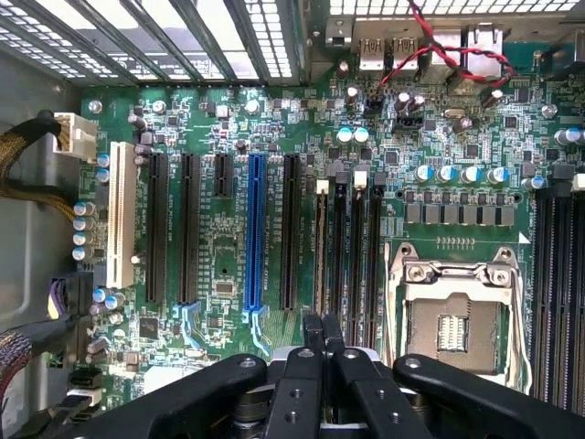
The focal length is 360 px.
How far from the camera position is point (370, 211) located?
0.674ft

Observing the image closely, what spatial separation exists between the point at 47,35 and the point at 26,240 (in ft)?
0.349

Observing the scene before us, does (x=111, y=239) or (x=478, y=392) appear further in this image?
(x=111, y=239)

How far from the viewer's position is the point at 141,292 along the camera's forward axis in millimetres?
222

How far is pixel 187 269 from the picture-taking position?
21.0 cm

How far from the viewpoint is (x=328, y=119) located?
0.212 meters

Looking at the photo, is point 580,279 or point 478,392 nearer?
point 478,392

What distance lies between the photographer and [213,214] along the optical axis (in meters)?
0.218

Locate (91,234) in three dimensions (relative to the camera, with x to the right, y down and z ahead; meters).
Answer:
(-0.124, 0.007, 0.222)

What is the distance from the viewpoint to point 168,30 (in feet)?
0.516

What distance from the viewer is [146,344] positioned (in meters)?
0.222

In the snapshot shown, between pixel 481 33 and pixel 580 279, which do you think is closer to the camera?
pixel 481 33

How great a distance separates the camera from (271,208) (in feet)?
0.704

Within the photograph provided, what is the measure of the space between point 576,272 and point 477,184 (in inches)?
2.85

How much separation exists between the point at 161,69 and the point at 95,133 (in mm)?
60

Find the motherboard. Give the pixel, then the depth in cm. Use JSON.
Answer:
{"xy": [228, 229], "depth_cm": 21.7}

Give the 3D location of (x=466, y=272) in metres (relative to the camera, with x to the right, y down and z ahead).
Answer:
(0.098, 0.027, 0.201)

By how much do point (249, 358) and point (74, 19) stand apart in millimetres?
156
